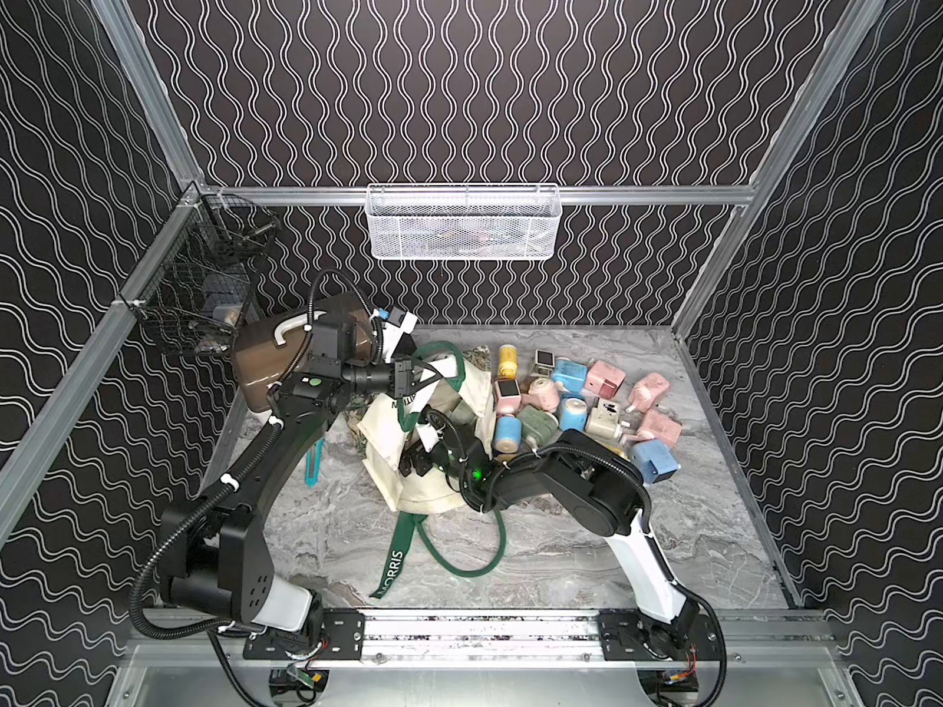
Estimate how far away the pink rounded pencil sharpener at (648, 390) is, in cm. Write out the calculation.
Edges: (632, 407), (664, 374)
Actual size ≈ 10.4 cm
Apparent size = √((664 − 632)² + (407 − 374)²) = 46 px
Focal length ≈ 440 px
Depth = focal length × actual size ÷ apparent size = 440 × 10.4 ÷ 46 = 99.5 cm
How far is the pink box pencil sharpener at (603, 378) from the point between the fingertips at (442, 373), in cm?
48.2
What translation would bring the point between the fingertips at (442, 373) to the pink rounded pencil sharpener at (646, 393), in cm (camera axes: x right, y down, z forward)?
46.2, 4.4, 24.5
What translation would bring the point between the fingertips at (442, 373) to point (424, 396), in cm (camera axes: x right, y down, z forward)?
-3.1, 3.9, -1.1
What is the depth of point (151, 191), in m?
0.820
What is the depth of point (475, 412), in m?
0.777
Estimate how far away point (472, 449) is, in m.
0.776
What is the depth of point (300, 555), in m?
0.850
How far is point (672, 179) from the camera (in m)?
0.948
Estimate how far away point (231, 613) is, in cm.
43.6
